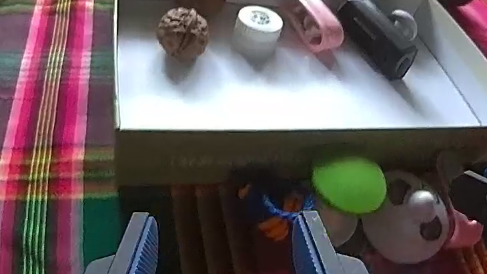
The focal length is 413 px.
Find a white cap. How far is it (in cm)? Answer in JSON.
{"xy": [259, 28], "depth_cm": 23.0}
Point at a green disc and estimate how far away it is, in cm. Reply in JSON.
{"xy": [346, 185], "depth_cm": 15.4}
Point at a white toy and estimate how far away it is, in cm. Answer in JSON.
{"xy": [407, 225], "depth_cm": 16.3}
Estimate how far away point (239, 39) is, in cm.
23.9
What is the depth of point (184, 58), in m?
0.23
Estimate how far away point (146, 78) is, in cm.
21.1
